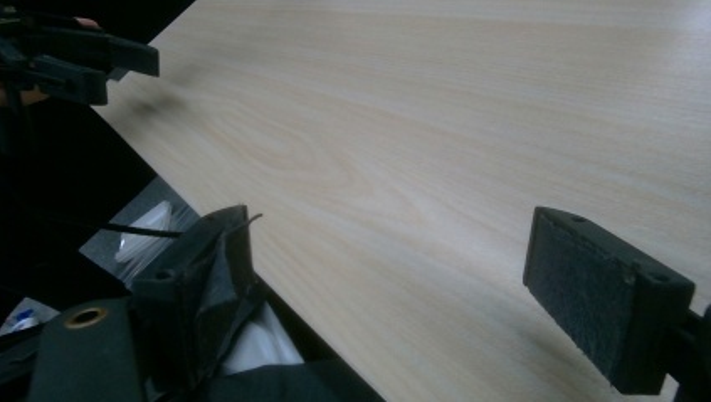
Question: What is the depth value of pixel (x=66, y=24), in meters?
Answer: It's 0.292 meters away.

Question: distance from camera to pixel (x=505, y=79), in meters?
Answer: It's roughly 0.185 meters from the lens.

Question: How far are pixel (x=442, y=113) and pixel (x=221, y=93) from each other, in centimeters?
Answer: 20.4 centimeters

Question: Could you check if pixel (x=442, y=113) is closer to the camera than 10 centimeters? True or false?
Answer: false

